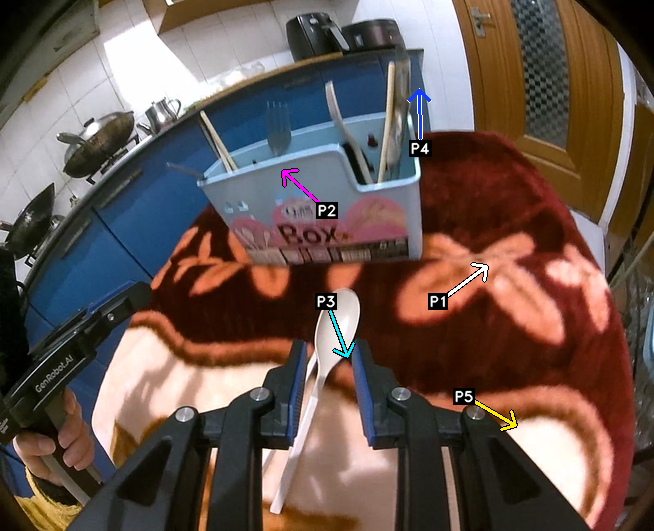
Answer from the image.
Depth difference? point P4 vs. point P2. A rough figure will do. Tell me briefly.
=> 85 centimeters behind.
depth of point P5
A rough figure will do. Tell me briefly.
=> Depth: 10 centimeters.
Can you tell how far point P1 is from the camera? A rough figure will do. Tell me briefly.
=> I'd say 18 centimeters.
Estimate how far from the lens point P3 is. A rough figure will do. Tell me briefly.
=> Close to 17 centimeters.
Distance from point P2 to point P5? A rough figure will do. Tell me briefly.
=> Roughly 23 centimeters in a straight line.
